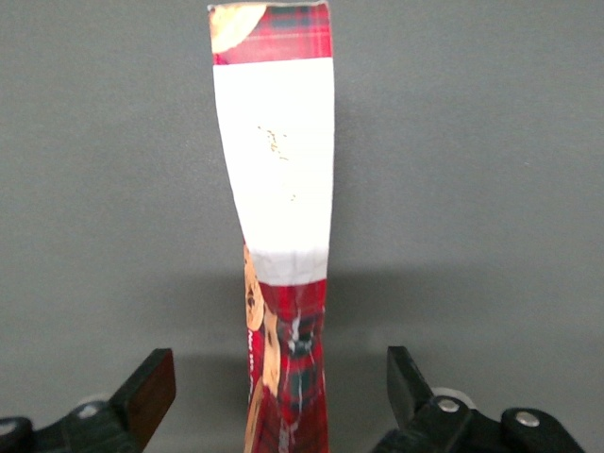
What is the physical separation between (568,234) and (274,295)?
18.0 centimetres

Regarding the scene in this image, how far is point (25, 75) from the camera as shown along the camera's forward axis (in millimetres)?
202

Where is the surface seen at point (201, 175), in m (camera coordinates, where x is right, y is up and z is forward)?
(-0.058, 0.032, 0.205)

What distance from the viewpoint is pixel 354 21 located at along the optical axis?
198mm

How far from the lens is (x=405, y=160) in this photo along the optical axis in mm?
204

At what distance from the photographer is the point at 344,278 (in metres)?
0.210

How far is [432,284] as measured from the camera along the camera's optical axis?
0.688ft

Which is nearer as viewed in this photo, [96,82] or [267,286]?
[267,286]

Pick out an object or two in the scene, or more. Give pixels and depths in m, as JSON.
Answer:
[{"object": "box", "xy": [279, 235], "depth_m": 0.121}]

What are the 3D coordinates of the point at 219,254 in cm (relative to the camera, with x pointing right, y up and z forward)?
(-4.9, -1.3, 20.9)

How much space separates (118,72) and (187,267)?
0.115 metres

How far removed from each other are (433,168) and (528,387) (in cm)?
14.0

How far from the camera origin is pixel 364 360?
213 mm

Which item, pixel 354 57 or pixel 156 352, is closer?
pixel 156 352

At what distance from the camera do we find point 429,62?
0.655ft

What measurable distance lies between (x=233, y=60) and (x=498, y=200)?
0.164m

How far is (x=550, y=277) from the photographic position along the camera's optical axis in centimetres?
20.9

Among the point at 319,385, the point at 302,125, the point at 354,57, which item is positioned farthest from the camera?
the point at 354,57
